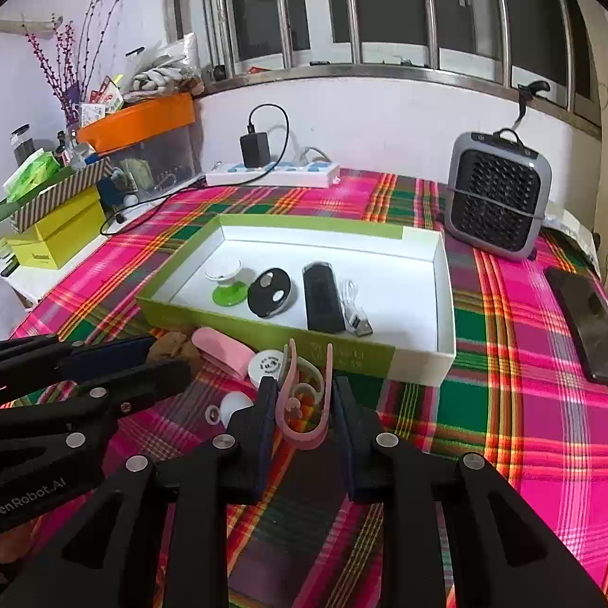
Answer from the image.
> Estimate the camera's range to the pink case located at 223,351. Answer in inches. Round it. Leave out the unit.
7
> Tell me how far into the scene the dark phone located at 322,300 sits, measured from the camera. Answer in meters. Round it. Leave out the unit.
0.21
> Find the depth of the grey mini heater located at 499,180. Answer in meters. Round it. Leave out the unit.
0.22
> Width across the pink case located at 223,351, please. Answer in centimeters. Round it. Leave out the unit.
2
